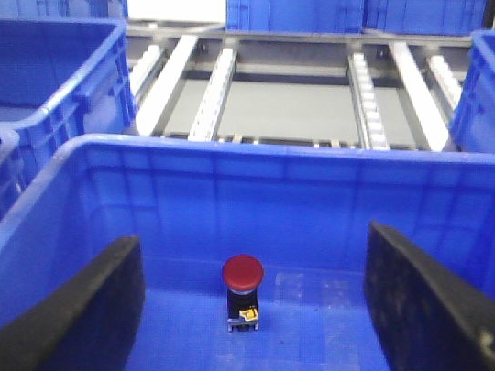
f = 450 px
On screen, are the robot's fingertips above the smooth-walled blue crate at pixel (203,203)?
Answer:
No.
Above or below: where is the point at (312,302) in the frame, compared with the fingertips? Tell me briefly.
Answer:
The point at (312,302) appears below the fingertips in the frame.
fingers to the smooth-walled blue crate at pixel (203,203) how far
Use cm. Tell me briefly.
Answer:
It measures 34.9 centimeters.
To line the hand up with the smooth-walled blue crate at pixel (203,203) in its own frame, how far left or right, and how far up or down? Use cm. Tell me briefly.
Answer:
It's 4.5 centimeters to the left and 15.1 centimeters down.
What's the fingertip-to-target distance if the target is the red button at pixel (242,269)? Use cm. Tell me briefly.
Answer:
About 30.8 centimeters.
